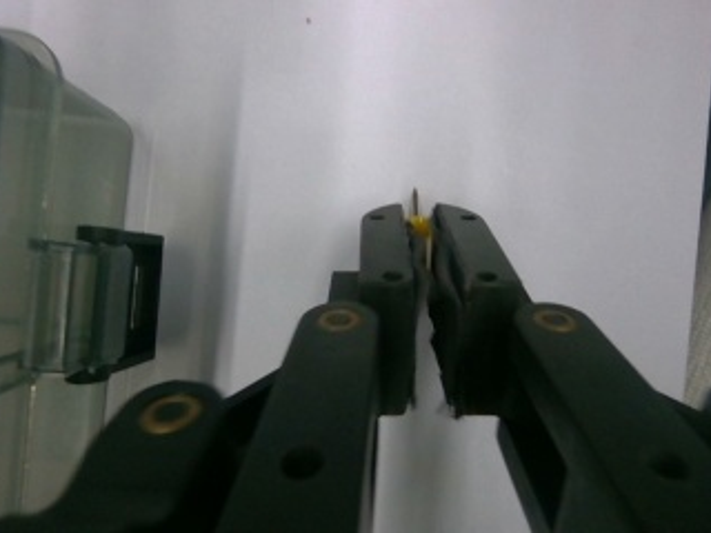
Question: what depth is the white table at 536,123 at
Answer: About 108 millimetres

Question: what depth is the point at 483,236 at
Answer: About 78 millimetres

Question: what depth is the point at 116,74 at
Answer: About 110 millimetres

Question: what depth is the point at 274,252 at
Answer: About 110 millimetres

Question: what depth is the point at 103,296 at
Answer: About 81 millimetres

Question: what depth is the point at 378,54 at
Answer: About 109 millimetres

